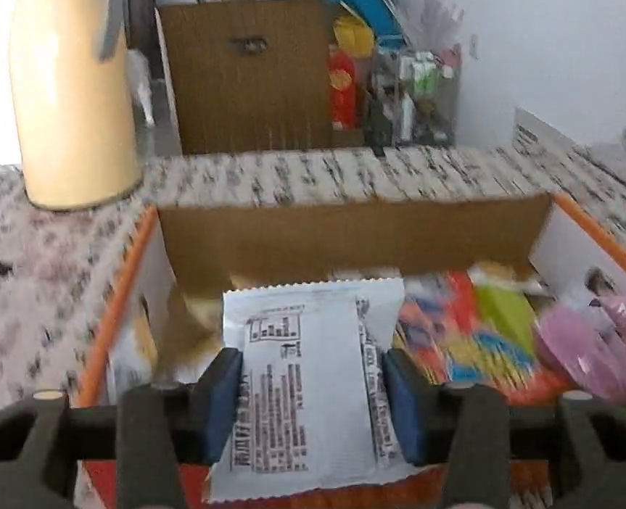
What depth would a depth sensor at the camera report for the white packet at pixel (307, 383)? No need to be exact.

14 cm

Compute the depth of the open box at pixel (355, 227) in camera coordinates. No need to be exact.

41 cm

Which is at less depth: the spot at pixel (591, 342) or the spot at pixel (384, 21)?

the spot at pixel (591, 342)

